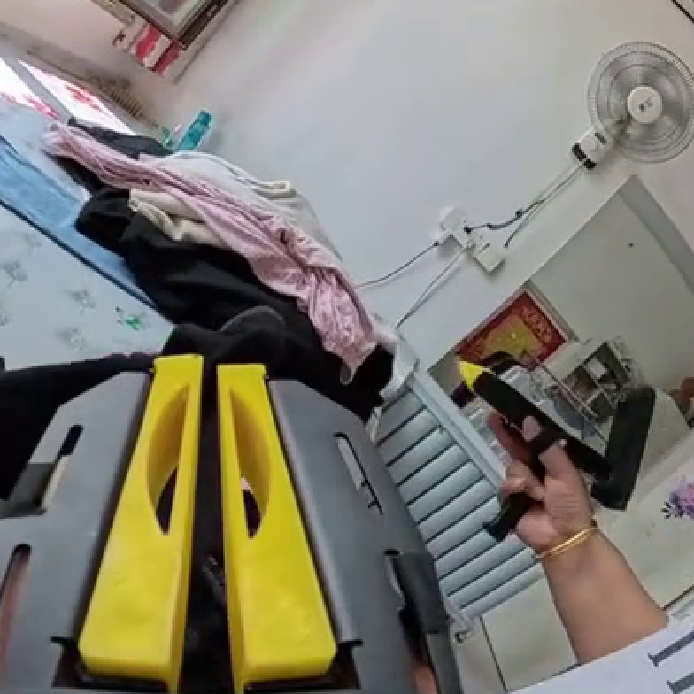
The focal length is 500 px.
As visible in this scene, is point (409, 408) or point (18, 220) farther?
point (409, 408)

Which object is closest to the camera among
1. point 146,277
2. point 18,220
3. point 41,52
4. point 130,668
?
point 130,668

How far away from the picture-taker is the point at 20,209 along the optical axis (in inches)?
30.49

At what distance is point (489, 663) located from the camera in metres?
3.13

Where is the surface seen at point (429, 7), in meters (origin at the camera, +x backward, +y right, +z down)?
(-2.281, 0.518, -1.731)

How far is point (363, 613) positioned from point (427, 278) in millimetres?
2508

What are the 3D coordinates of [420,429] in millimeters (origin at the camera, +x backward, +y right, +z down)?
(-2507, 377, 404)

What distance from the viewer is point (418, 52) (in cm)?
233.0

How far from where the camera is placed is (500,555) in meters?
2.53

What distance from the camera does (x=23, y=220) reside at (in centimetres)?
77.0

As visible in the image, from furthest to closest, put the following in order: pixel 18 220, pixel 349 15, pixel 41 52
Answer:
pixel 349 15 > pixel 41 52 > pixel 18 220

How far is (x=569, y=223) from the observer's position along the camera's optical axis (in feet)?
7.83

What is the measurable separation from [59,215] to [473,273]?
2.01 meters

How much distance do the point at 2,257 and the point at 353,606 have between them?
0.81 metres

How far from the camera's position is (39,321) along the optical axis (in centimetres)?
62.1

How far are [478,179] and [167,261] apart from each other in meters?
1.87

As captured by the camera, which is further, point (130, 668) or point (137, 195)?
point (137, 195)

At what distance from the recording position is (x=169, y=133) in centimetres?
244.2

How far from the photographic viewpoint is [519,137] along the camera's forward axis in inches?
92.11

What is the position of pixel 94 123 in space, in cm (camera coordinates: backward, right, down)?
(-168.9, -95.7, -91.3)

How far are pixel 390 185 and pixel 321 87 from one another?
0.63m

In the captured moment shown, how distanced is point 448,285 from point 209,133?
149.2cm

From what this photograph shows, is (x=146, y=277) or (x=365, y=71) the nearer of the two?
(x=146, y=277)
